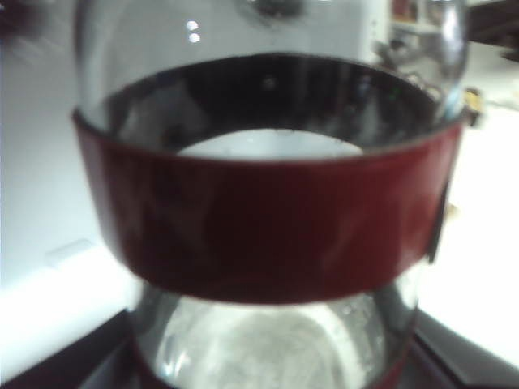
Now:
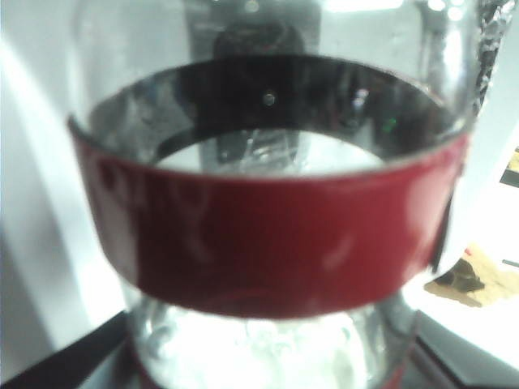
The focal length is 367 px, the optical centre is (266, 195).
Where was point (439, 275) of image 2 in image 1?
hidden
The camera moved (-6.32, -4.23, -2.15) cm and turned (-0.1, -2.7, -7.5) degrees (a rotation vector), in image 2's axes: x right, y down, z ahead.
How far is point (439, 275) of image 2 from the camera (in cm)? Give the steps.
Same point in image 1: hidden, so can't triangulate
Estimated depth ≈ 28.9 cm
